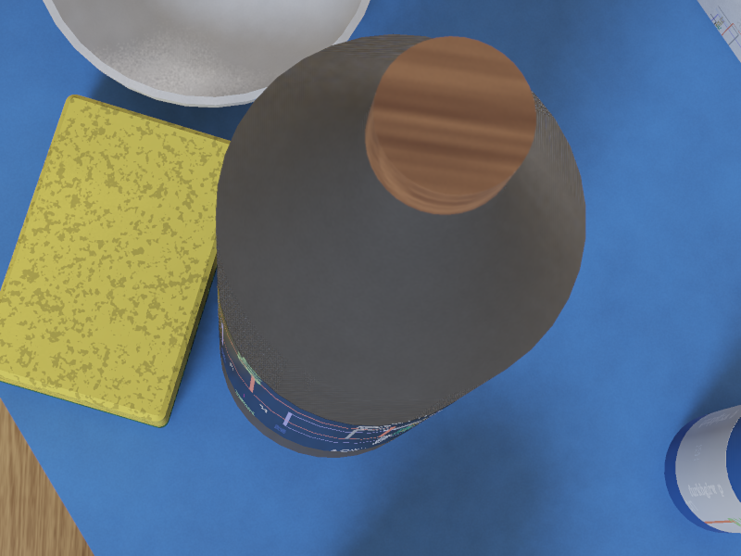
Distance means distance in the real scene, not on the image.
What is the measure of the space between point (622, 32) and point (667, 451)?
0.573 feet

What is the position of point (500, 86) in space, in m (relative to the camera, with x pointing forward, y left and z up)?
(0.264, -0.024, 0.035)

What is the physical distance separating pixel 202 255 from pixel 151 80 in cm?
7.5

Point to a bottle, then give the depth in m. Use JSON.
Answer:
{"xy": [389, 238], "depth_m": 0.288}

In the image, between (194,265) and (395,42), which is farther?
(194,265)

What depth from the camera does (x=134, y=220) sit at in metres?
0.533

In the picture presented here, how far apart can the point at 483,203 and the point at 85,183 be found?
28.9 cm

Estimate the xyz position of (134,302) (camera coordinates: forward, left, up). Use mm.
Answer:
(527, 86, -9)

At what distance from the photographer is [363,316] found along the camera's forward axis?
1.013ft

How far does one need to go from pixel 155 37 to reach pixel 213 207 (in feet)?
0.280

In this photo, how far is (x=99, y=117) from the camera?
0.539 m

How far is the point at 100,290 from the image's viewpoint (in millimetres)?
527

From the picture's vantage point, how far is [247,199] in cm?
32.2

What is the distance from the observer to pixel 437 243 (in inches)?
11.31

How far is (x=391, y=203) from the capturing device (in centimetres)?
27.8

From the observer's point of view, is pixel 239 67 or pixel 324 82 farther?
pixel 239 67

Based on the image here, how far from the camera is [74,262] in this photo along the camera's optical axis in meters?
0.528

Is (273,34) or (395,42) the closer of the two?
(395,42)
